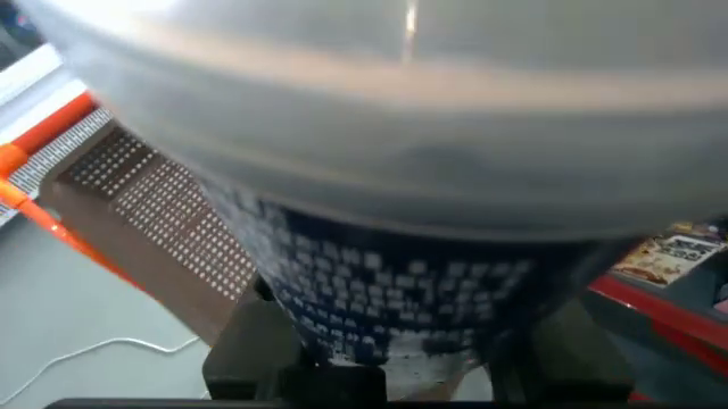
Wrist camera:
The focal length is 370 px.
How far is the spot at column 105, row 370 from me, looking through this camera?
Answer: 1207 millimeters.
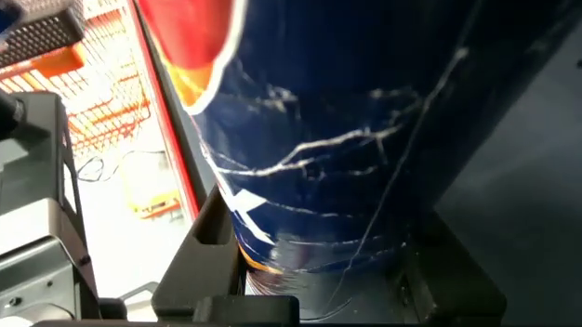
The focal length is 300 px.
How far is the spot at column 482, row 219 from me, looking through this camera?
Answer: 206 millimeters.
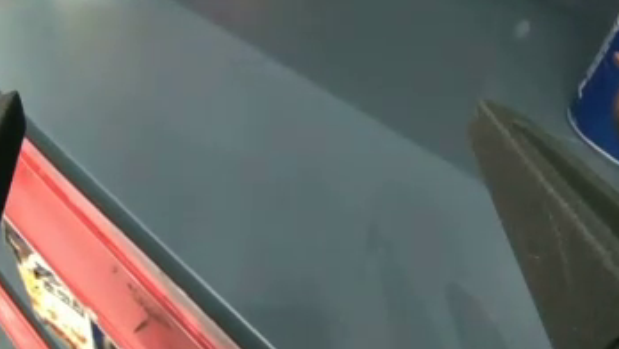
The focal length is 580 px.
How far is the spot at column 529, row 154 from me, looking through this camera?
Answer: 110 millimeters.
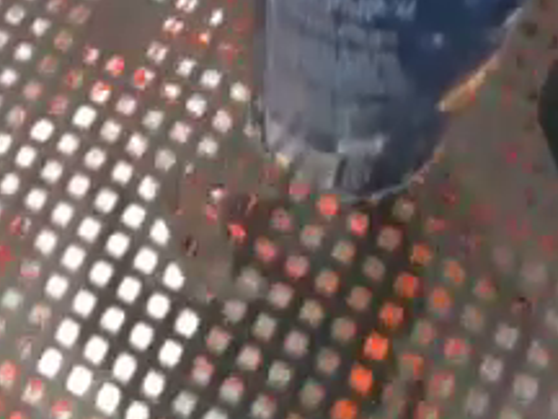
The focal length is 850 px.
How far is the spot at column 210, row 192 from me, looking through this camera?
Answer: 278 millimeters.
